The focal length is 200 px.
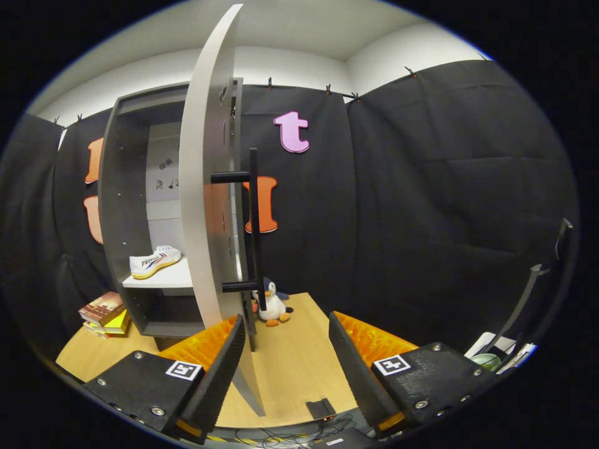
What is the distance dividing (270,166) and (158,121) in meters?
0.566

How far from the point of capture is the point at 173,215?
2.076 ft

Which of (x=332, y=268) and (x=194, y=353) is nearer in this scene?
(x=194, y=353)

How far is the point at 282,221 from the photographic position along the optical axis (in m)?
0.973

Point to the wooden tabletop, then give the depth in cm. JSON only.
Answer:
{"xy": [292, 362], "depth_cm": 46.5}

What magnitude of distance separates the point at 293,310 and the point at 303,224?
47.0 centimetres

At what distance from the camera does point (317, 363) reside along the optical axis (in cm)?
45.5

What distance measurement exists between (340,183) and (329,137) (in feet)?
0.974

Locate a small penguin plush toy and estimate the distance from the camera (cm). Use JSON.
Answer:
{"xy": [272, 304], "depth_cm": 71.6}

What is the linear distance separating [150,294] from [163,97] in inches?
27.58

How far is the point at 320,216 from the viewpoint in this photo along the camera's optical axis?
101.9 centimetres

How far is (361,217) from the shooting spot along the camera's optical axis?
1.133 m

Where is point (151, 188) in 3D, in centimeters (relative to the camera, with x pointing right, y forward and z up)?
(-53.5, 59.4, 15.8)

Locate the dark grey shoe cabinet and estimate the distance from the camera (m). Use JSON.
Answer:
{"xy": [120, 206], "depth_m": 0.395}

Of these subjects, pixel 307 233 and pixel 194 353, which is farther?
pixel 307 233

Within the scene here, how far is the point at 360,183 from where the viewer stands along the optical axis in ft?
3.684

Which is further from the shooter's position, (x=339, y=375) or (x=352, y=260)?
(x=352, y=260)

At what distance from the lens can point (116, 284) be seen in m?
0.331

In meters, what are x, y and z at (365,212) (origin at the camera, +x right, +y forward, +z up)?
(0.374, 1.107, 0.076)

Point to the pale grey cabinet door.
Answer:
(208, 187)

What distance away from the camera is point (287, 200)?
0.972 m
